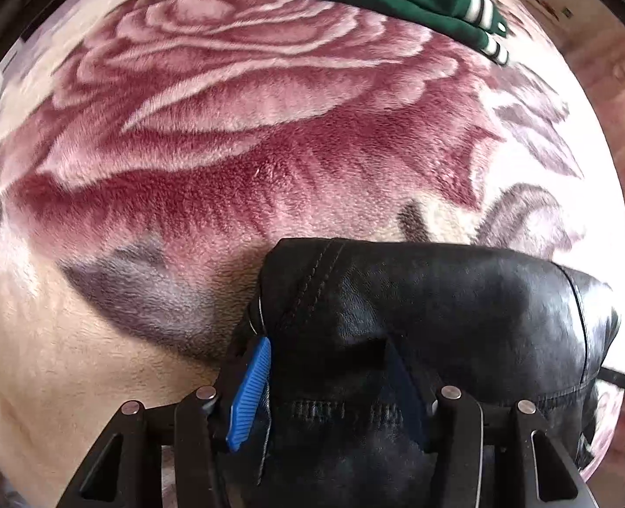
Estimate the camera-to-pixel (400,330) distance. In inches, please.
4.5 inches
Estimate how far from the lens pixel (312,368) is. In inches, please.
4.5 inches
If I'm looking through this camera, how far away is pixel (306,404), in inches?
4.3 inches
